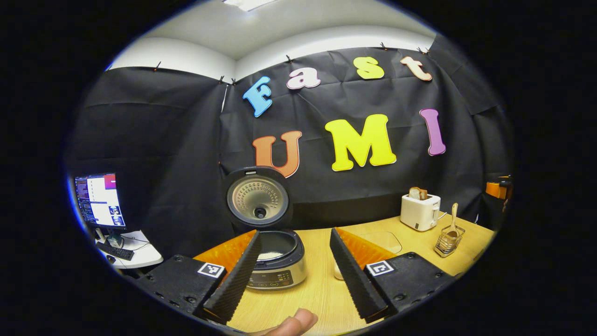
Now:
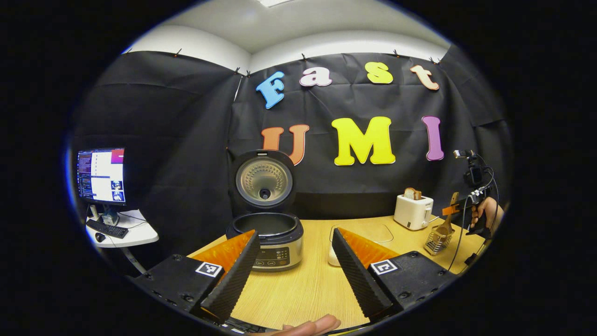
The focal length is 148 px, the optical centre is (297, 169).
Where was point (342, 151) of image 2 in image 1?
[339, 155]
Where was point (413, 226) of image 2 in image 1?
[422, 227]
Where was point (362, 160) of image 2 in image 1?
[361, 163]
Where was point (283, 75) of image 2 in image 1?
[269, 80]
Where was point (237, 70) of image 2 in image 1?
[221, 79]
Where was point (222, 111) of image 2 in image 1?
[211, 123]
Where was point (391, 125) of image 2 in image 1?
[388, 122]
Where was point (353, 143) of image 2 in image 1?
[350, 145]
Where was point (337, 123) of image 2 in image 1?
[331, 126]
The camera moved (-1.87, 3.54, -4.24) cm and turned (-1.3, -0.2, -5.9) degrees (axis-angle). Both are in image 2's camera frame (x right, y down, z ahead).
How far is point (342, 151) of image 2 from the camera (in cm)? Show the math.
Match in image 1: (339, 155)
Lens distortion: small
With the camera's turn undone = (339, 155) rotated by (1.3, 0.2, 5.9) degrees = (341, 156)
Parallax in y = 156 - 151 = 5 px, too small to triangulate
Depth by eye ~ 73.1 cm
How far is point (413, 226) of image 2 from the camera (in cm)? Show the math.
Match in image 1: (422, 227)
Lens distortion: too large to triangulate
Depth by eye ~ 42.1 cm
